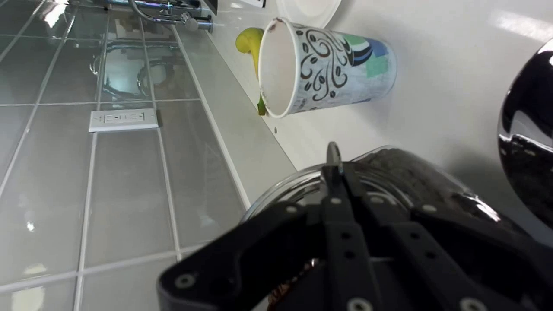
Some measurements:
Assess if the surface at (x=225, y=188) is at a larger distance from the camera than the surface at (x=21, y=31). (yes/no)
No.
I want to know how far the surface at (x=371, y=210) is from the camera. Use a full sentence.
The surface at (x=371, y=210) appears at a camera distance of 0.121 metres.
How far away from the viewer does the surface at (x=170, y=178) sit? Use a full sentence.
The distance between the lens and the surface at (x=170, y=178) is 0.487 metres.
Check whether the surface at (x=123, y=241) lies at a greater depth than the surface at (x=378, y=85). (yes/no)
Yes.
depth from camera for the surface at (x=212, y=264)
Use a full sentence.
The z-distance from the camera to the surface at (x=212, y=264) is 0.091 metres.
